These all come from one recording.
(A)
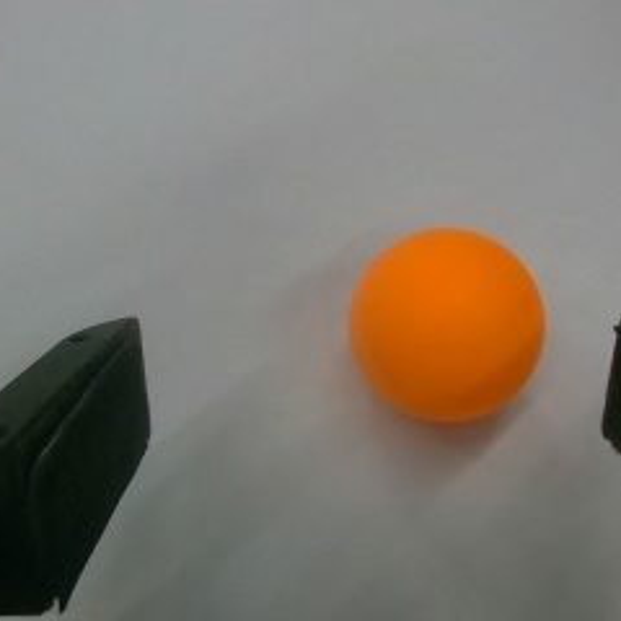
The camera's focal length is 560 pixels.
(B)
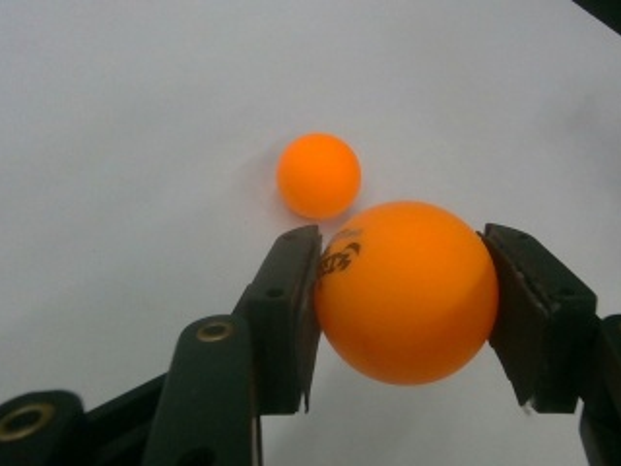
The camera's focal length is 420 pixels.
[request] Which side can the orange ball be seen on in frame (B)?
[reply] Right.
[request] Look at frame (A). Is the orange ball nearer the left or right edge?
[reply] Right.
